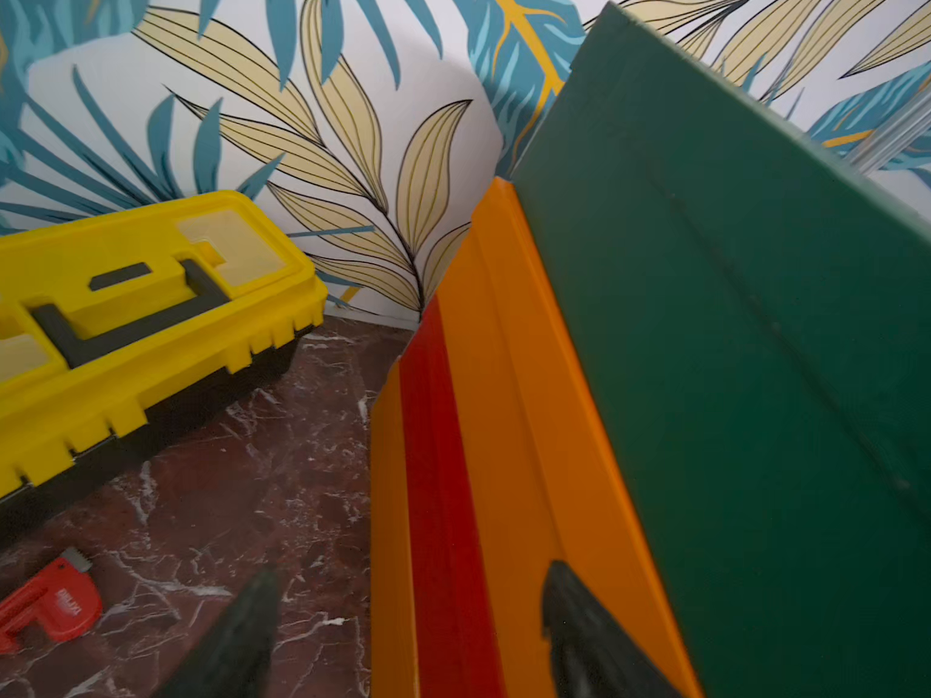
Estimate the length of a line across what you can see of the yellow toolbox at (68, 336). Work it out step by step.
Physical span ≈ 17.9 cm
Opposite edges: (45, 228), (92, 448)
Span in the image = √((92 - 45)² + (448 - 228)²) = 225 px
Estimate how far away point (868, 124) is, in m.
0.607
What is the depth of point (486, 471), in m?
0.275
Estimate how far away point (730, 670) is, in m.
0.129
